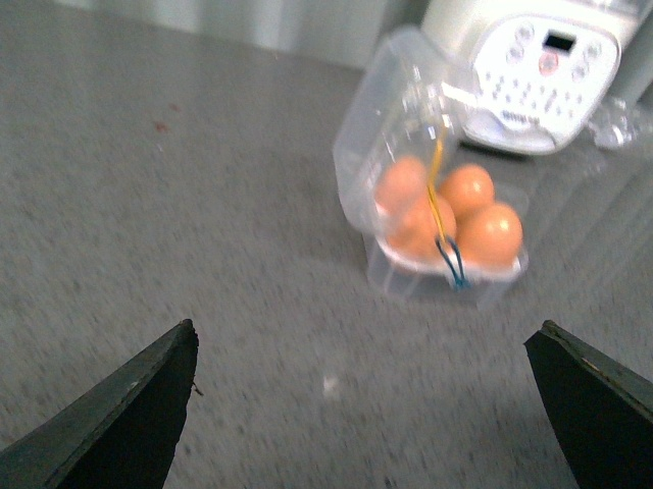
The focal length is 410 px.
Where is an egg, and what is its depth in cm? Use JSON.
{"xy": [491, 234], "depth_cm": 23.3}
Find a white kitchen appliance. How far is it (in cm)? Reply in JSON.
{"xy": [545, 56], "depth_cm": 39.6}
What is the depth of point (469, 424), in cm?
19.2
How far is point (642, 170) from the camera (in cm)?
57.7
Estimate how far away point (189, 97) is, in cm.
43.1
